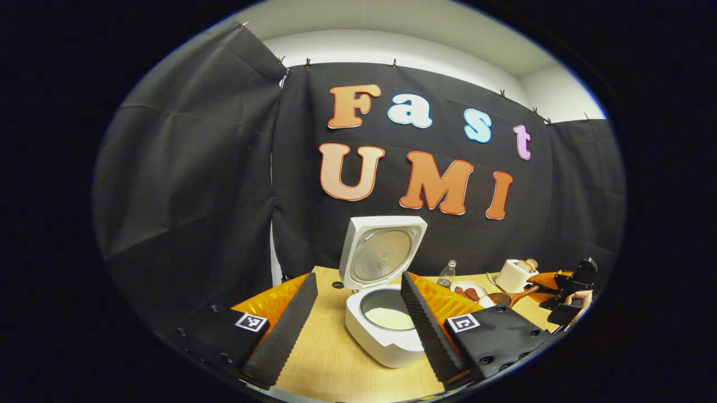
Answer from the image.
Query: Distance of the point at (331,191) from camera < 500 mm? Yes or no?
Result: No.
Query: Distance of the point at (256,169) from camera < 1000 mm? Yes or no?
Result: Yes.
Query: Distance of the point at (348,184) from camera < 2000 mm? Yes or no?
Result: Yes.
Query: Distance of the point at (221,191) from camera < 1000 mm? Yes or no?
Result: Yes.
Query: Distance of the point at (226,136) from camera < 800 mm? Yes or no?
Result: Yes.
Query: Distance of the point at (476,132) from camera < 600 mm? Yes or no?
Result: No.
